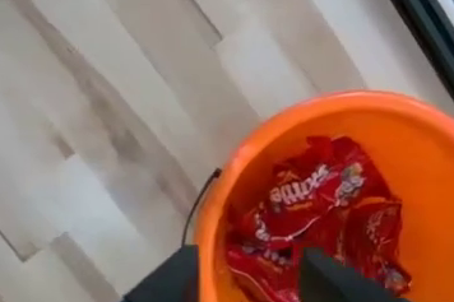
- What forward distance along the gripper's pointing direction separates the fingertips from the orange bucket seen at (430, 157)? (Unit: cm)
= 13
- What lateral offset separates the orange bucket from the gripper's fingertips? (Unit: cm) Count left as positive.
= -11
